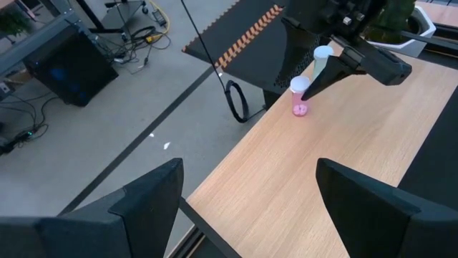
Question: Consider two statements: the bottle at (299,84) is to the right of the cactus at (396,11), and the bottle at (299,84) is to the left of the cactus. Which statement holds, the second claim or the first claim? Return JSON.
Answer: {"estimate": "the second claim"}

Question: Sliding the cactus away from the bottle at (299,84)? Push it left or right, as the camera sees it? Return JSON.
Answer: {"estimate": "right"}

Question: Facing the lens head-on, would the white cap at (318,54) be off to your left or right? Return JSON.
Answer: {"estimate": "left"}

